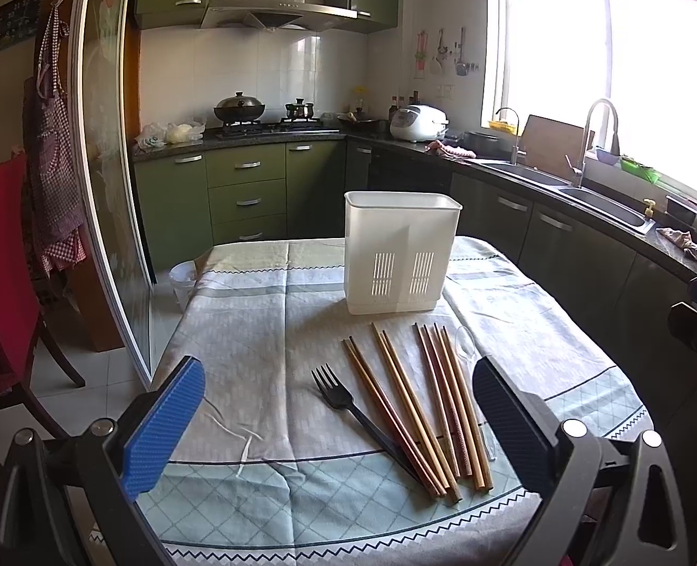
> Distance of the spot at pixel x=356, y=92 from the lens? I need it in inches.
88.5 inches.
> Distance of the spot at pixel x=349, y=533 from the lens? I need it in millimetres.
200 millimetres.
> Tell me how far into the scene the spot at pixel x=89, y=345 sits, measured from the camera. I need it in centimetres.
121.2 centimetres.
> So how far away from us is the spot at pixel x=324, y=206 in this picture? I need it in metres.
2.059 metres.
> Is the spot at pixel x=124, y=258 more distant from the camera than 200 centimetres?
No.
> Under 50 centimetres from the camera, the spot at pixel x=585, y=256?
No.
